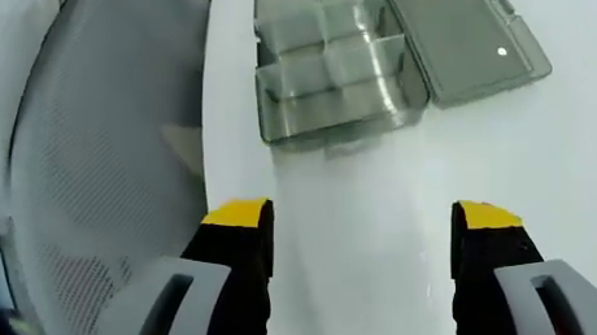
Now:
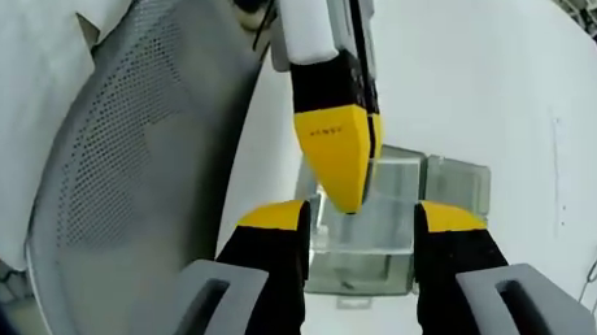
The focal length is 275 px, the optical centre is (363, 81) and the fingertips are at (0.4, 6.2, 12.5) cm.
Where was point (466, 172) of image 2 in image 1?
out of view
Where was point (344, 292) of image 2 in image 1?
[333, 133]
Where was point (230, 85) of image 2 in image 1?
[191, 28]
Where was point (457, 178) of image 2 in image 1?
out of view
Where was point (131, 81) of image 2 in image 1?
[89, 53]
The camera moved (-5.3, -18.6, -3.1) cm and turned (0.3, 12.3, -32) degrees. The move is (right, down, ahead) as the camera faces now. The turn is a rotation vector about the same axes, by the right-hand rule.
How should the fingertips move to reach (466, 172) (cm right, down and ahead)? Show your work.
Match in image 1: out of view, so can't triangulate
Estimated depth ≈ 31.8 cm
Right of the camera ≈ 13.1 cm
Down from the camera ≈ 11.6 cm
Offset = (right, down, depth) - fingertips = (13.1, 11.6, 31.8) - (0.4, 6.2, 12.5) = (12.7, 5.4, 19.3) cm
Is that point where the fingertips would close? no
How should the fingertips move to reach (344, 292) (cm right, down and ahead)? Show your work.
Match in image 1: (333, 133)
Lens distortion: too large to triangulate
Estimated depth ≈ 19.8 cm
Right of the camera ≈ -1.7 cm
Down from the camera ≈ 19.6 cm
Offset = (right, down, depth) - fingertips = (-1.7, 19.6, 19.8) - (0.4, 6.2, 12.5) = (-2.1, 13.4, 7.3) cm
Is that point where the fingertips would close? no
